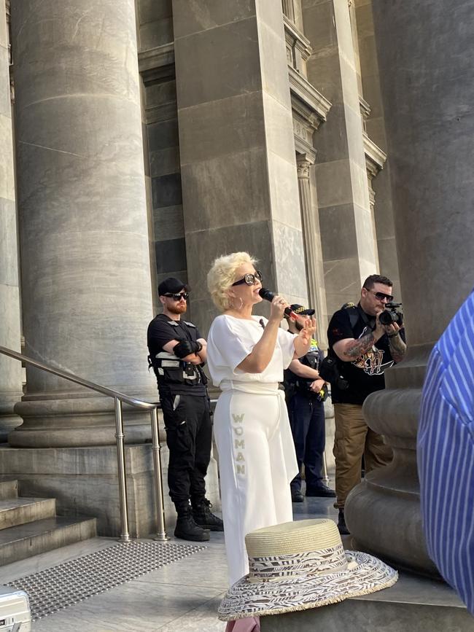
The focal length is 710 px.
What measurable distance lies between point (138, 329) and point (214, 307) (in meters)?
3.46

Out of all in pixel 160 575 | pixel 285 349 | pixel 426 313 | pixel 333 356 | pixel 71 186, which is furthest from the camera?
pixel 71 186

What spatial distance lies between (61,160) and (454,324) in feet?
22.4

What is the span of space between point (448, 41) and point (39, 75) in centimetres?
540

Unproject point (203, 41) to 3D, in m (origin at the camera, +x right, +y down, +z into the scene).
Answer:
(-0.54, -4.38, 11.32)

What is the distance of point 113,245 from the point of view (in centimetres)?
709

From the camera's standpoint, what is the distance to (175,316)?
643 cm

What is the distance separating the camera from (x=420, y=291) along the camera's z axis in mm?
3105

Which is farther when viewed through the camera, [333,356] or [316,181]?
[316,181]

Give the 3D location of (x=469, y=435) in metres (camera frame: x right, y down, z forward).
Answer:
(0.25, 0.13, 0.77)

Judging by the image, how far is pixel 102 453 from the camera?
6441mm

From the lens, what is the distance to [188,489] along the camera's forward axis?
616 cm

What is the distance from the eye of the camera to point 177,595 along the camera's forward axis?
4520 mm

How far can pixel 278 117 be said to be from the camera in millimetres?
11125

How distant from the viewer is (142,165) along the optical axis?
7.61 metres

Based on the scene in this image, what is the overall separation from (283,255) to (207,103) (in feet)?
8.95

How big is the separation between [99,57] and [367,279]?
12.4 feet

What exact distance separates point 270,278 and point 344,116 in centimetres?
672

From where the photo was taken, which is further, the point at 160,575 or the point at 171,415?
the point at 171,415

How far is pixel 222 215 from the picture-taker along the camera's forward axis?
426 inches

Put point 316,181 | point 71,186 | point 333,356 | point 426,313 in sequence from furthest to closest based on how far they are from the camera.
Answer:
1. point 316,181
2. point 71,186
3. point 333,356
4. point 426,313

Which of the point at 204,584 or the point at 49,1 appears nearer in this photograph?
the point at 204,584

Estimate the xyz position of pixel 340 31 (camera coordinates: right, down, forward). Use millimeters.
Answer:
(2326, -6410, 16031)
